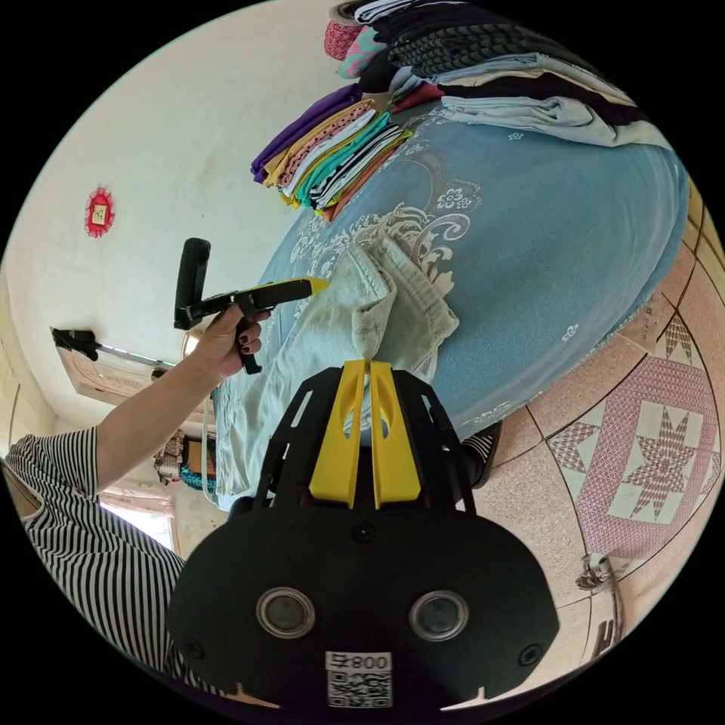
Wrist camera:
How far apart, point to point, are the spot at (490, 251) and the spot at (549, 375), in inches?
~7.7 in

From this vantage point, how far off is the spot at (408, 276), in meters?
About 0.241 m.

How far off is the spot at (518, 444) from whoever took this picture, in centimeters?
Looks like 57.1 cm.

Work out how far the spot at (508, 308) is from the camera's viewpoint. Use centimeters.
I'd say 17.0 cm.

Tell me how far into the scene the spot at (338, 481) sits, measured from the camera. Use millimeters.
It's 62 mm away.

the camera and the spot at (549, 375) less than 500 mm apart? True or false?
true

